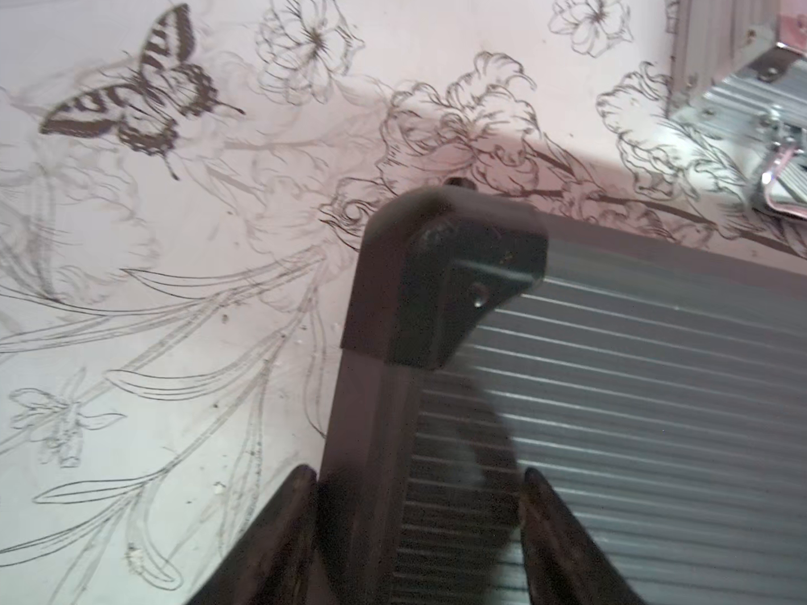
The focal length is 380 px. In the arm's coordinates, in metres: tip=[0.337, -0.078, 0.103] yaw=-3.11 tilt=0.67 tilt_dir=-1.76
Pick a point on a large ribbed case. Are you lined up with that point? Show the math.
Large ribbed case: pixel (689, 440)
Spot straight below the gripper: (388, 419)
Offset right in the picture: about 0.085 m
Offset up in the picture: about 0.006 m, after correcting for the viewing angle (in raw pixels, the point is below the landing spot)
Picture right, in the arm's axes = (cos(yaw), sin(yaw)) = (cos(-3.11), sin(-3.11)) = (-1.000, -0.032)
Picture up, in the arm's axes = (-sin(yaw), cos(yaw)) = (0.032, -1.000)
Move = offset right * picture right + offset up * picture up = 0.085 * (-1.000, -0.032) + 0.006 * (0.032, -1.000) = (-0.085, -0.009) m
New position = tip + move = (0.337, -0.078) + (-0.085, -0.009) = (0.252, -0.087) m
Distance to move = sqrt((-0.085)^2 + (-0.009)^2) = 0.085 m
Lined up (within 0.02 m)? 0.085 >= 0.02, so no
